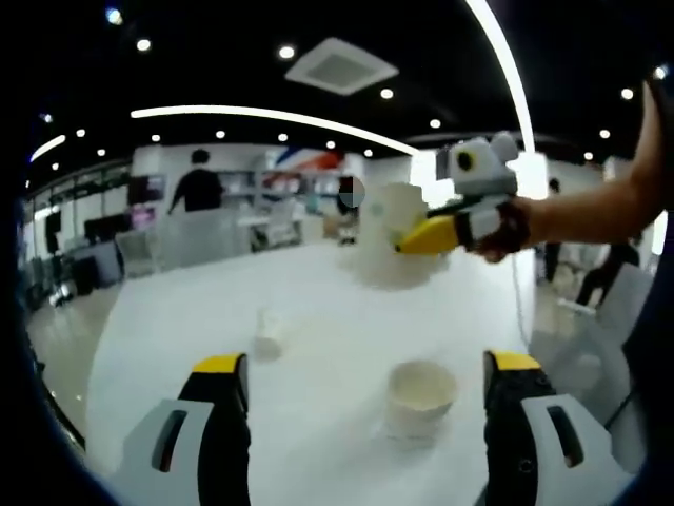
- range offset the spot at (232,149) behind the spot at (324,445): 3.94 m
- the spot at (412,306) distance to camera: 0.59 m
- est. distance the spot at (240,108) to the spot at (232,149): 1.76 m
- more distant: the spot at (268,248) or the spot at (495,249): the spot at (268,248)
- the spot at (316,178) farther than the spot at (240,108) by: 3.17 m
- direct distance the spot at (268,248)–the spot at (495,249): 2.90 m
